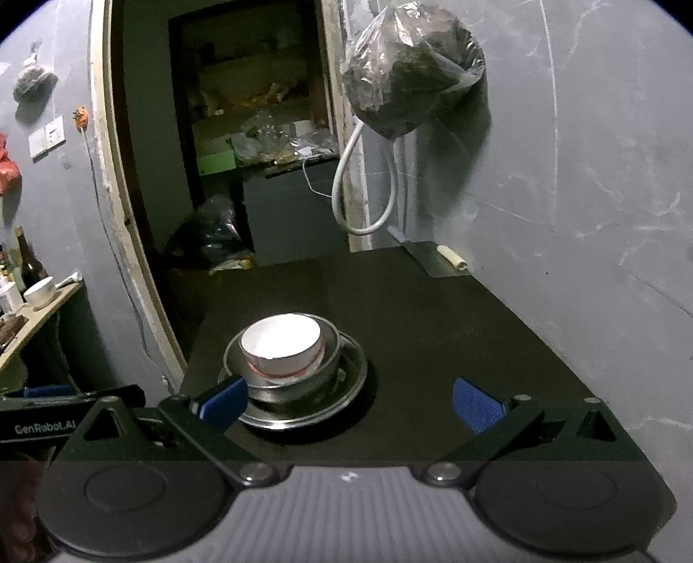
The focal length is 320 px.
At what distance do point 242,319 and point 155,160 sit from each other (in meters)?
1.753

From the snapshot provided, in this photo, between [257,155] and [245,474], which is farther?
[257,155]

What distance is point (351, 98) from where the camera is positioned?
515 mm

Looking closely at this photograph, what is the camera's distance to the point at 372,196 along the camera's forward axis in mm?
913

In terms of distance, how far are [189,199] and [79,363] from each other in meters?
1.384

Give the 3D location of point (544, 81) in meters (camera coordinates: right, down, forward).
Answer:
(0.228, -0.253, 0.263)

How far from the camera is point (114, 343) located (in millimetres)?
947

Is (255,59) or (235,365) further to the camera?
(255,59)

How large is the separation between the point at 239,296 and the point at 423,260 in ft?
1.200

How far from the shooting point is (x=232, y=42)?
5.101 feet

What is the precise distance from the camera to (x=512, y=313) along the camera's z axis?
44.8 centimetres

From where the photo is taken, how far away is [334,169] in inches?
49.44

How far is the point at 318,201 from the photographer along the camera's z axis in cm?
127.3

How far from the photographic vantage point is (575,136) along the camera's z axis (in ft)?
0.828

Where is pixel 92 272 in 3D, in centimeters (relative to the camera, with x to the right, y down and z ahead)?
(-87.3, -8.0, 81.9)

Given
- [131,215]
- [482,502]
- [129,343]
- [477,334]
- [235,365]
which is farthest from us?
[129,343]

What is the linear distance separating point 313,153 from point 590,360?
1340 mm

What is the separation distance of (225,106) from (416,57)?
6.312 ft

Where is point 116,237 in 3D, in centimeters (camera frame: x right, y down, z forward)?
(-74.3, -18.5, 80.5)

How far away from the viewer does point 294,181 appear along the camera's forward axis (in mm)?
1224

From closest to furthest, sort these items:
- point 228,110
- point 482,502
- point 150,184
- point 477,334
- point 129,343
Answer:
point 482,502 → point 477,334 → point 129,343 → point 150,184 → point 228,110

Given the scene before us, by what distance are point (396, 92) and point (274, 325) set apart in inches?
15.36
